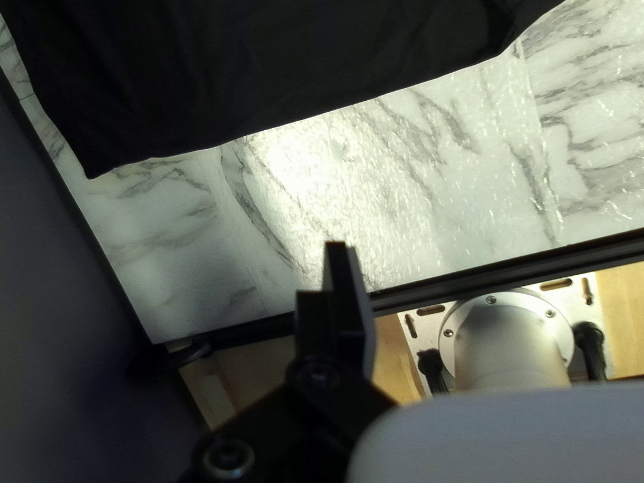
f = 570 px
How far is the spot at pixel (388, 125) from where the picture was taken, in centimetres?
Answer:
Estimated at 52.3 centimetres.
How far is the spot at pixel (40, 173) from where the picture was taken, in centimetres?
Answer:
Estimated at 60.3 centimetres.
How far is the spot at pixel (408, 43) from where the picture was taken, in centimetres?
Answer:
Estimated at 48.9 centimetres.
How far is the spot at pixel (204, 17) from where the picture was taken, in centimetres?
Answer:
Estimated at 50.8 centimetres.
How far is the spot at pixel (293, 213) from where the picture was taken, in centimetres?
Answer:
Estimated at 57.4 centimetres.
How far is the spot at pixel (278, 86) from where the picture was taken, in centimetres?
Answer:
Estimated at 52.2 centimetres.
